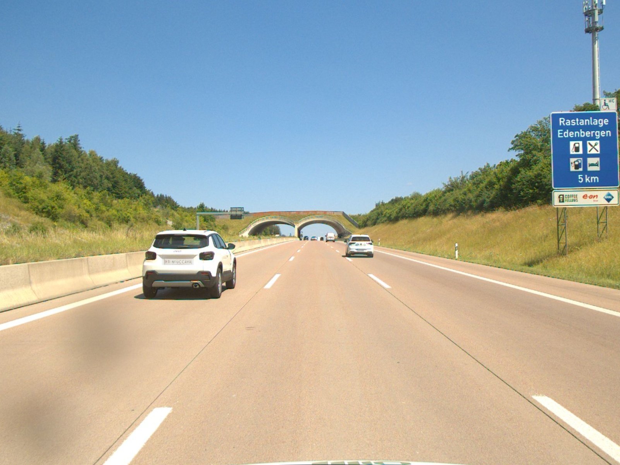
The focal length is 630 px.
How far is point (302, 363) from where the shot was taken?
7.43 m

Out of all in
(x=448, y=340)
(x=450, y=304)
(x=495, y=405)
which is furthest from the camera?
(x=450, y=304)

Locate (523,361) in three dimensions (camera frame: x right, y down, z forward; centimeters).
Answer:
(260, 150, 756)

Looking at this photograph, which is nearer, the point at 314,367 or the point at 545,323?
the point at 314,367

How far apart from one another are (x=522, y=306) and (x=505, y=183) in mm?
51247

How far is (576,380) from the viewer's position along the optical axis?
6.59 meters

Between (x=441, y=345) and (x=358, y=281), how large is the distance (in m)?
11.6

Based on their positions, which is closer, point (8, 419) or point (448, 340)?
point (8, 419)

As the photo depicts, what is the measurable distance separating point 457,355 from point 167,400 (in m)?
3.81

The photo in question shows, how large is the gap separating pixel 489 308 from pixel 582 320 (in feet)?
7.35

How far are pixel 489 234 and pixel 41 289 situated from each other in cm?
4256

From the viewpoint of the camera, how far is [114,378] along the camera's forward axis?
670 centimetres

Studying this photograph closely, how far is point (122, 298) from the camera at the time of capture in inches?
581

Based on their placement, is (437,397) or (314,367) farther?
(314,367)

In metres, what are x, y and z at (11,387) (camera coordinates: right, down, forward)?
(-2.98, 1.48, 6.34)

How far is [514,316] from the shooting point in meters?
11.8

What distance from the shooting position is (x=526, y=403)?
18.5 feet

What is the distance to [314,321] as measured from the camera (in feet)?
36.2

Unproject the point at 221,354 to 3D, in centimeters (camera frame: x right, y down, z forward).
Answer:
(-113, 147, 798)

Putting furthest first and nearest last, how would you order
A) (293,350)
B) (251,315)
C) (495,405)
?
1. (251,315)
2. (293,350)
3. (495,405)

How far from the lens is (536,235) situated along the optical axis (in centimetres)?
3865

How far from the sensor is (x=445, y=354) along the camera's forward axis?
797 centimetres

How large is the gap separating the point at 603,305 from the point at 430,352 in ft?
24.0
